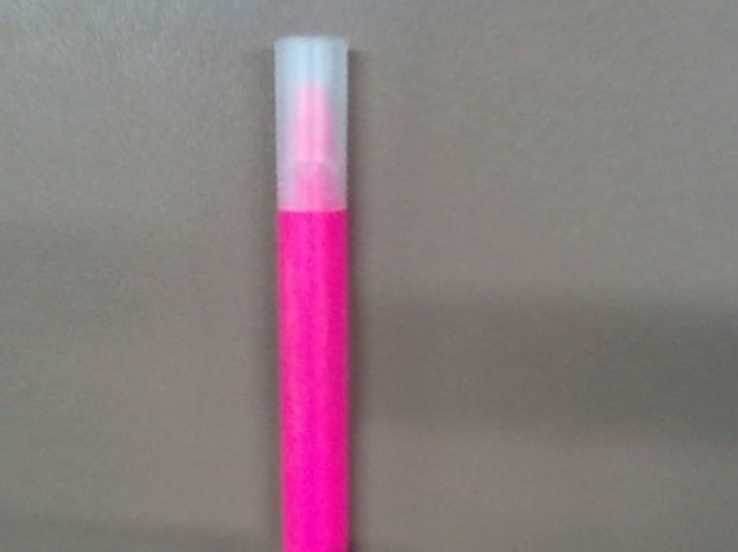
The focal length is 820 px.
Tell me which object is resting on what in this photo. A bright pink pen is on a plain brownish-gray surface.
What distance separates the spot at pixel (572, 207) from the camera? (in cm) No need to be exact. About 18cm from the camera.
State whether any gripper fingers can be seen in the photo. No, none are visible.
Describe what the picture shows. A bright pink pen or marker with a translucent cap lies on a plain brownish-gray surface, its lower end cut off by the bottom of the picture.
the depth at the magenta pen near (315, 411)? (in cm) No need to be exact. It's about 17cm away.
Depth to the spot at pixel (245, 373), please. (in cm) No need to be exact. 19cm from the camera.
